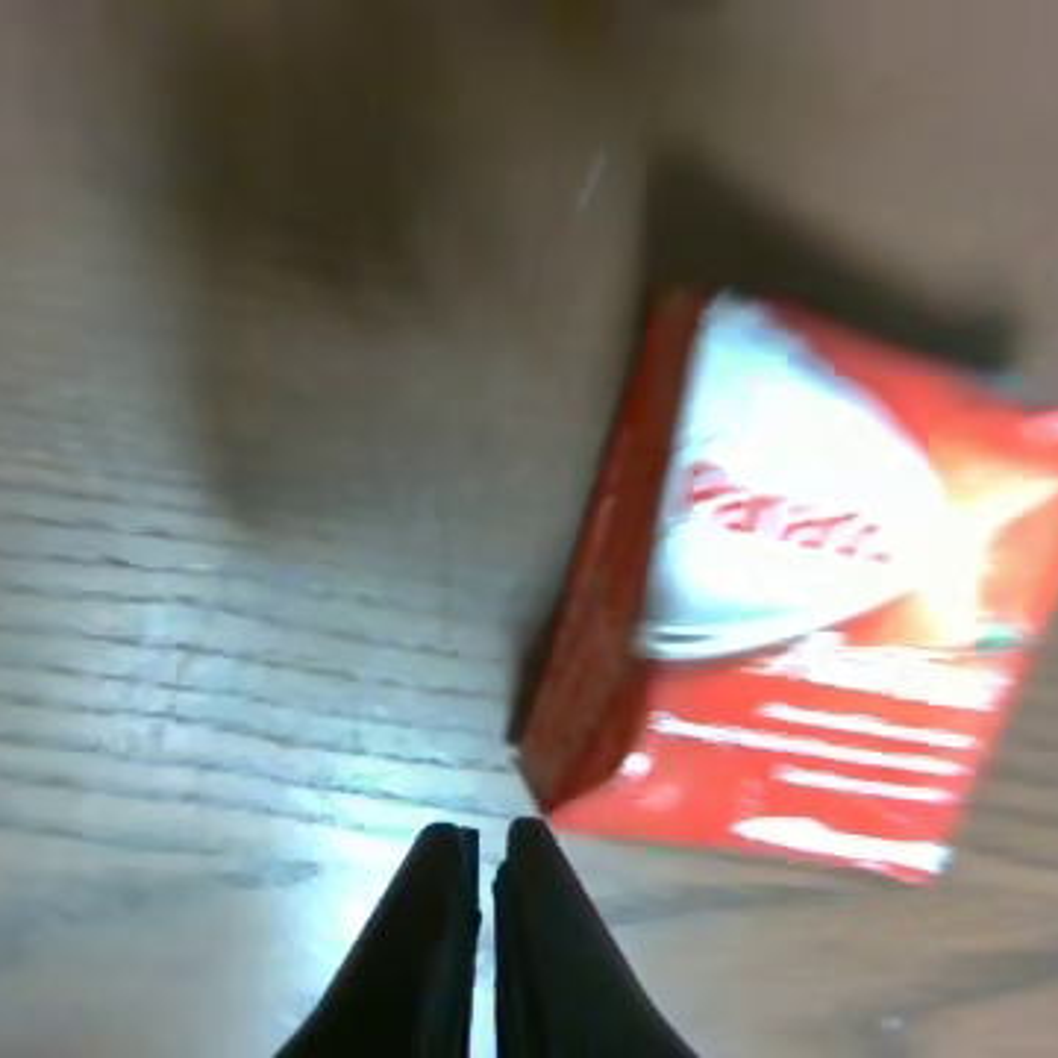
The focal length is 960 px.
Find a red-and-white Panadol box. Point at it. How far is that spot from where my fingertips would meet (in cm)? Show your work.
Where the fingertips would meet: pixel (455, 867), depth ≈ 9.5 cm
Red-and-white Panadol box: pixel (847, 504), depth ≈ 13.8 cm
Ahead = object depth - fingertip depth = 13.8 - 9.5 = 4.3 cm
Right of the fingertips ≈ 5.6 cm
Down from the fingertips ≈ -3.7 cm
Distance = sqrt(ahead^2 + right^2 + down^2) = sqrt(4.3^2 + 5.6^2 + (-3.7)^2) = 8.0 cm
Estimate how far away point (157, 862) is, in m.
0.178
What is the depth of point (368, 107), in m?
0.152
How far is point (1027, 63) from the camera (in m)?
0.166
